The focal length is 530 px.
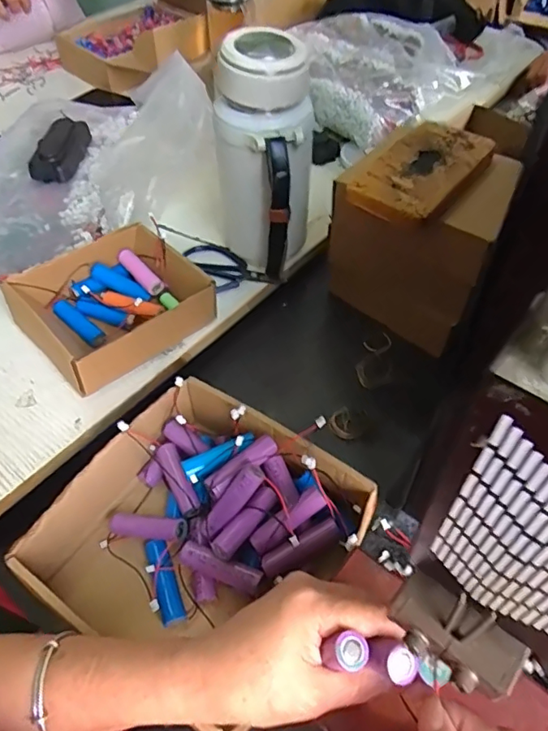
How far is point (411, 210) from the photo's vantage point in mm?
450

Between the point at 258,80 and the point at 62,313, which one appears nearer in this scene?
the point at 258,80

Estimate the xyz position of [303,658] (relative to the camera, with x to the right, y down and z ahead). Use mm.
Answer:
(15, 148, 269)

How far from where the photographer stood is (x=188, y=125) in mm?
577

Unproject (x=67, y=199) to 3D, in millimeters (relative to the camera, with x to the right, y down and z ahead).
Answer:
(-243, -195, 631)

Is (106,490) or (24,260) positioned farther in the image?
(24,260)

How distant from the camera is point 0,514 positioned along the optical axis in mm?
446

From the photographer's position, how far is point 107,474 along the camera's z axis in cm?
44.8

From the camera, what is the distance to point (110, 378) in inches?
20.02

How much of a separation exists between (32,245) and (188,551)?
15.40 inches

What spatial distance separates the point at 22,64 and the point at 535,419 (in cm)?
118.0

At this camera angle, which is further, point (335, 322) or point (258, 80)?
point (335, 322)

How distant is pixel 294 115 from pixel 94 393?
0.323m

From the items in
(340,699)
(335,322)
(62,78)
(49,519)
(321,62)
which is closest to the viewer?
(340,699)

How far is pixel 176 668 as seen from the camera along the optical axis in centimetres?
27.6

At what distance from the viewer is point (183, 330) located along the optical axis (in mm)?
543

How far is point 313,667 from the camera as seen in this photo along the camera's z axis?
0.272m

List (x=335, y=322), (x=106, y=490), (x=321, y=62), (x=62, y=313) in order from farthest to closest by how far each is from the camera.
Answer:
1. (x=321, y=62)
2. (x=335, y=322)
3. (x=62, y=313)
4. (x=106, y=490)

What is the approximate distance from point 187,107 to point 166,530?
1.449ft

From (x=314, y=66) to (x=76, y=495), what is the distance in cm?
77.3

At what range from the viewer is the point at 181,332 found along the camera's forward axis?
0.542 metres

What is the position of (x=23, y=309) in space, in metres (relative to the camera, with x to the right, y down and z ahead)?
(-0.259, -0.058, 0.553)

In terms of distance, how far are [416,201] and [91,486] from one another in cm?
36.0
